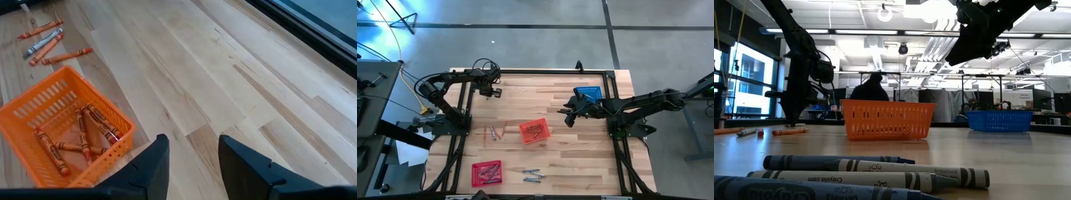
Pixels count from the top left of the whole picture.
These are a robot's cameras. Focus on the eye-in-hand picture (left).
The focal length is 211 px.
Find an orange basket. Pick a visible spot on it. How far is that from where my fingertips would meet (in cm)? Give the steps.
Where the fingertips would meet: pixel (197, 143), depth ≈ 10.9 cm
Orange basket: pixel (10, 114), depth ≈ 26.9 cm
Ahead = object depth − fingertip depth = 26.9 − 10.9 = 16.0 cm
Right of the fingertips ≈ -22.5 cm
Down from the fingertips ≈ -1.0 cm
Total distance = √(ahead² + right² + down²) = √(16.0² + (-22.5)² + (-1.0)²) = 27.6 cm
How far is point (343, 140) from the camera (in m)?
0.274
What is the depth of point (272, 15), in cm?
41.0
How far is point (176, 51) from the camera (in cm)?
37.8
